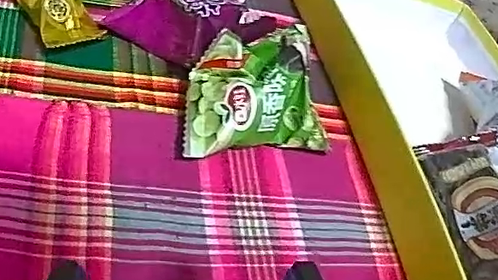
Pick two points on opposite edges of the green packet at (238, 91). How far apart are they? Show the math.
Real size ≈ 5.2 cm
Opposite edges: (187, 94), (308, 87)
Size in pixels = √((308 - 187)² + (94 - 87)²) = 121 px
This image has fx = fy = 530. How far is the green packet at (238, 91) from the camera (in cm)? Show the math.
Distance from the camera = focal length · real size / size in pixels = 530 · 5.2 / 121 = 22.8 cm
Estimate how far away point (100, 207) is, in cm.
19.3
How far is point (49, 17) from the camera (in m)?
0.22
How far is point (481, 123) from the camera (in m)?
0.27
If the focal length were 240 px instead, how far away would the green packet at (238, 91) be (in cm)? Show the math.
Distance from the camera = focal length · real size / size in pixels = 240 · 5.2 / 121 = 10.3 cm
